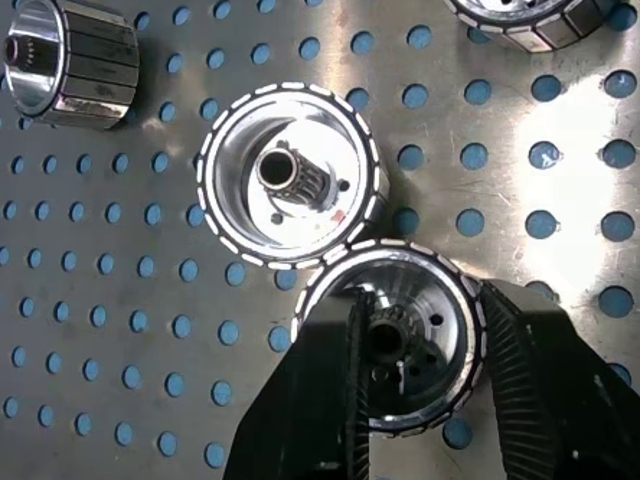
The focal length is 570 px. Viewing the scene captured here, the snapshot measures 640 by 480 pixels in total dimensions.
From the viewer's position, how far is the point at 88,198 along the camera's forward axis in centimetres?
18.7

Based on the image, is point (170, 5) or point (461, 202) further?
point (170, 5)

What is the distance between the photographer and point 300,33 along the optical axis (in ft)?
0.51

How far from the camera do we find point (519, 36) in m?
0.11

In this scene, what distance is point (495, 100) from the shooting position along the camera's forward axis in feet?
0.42

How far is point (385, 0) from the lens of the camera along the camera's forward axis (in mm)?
145

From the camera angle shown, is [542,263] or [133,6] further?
[133,6]

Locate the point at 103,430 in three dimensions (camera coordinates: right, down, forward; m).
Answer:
(-0.063, 0.056, 0.171)

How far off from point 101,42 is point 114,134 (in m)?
0.03

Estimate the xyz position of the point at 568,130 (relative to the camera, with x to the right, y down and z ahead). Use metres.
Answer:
(0.055, -0.024, 0.120)

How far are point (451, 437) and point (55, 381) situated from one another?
126 mm

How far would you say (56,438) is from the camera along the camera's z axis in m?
0.18

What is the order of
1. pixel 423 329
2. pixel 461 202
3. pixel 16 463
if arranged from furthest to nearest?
1. pixel 16 463
2. pixel 461 202
3. pixel 423 329

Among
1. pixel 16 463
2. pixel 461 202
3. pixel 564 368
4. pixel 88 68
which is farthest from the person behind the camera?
pixel 16 463

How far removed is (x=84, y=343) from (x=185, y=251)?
0.151 feet

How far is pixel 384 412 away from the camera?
10.6 cm

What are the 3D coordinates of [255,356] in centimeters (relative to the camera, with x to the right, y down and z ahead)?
(-1.6, 3.1, 15.0)

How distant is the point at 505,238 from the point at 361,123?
42 mm

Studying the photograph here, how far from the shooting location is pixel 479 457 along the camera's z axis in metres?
0.12

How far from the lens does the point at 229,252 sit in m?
0.16

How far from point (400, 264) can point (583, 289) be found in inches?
1.62

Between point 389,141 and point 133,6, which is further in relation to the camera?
point 133,6

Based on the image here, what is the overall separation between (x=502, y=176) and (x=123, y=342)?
0.387 ft
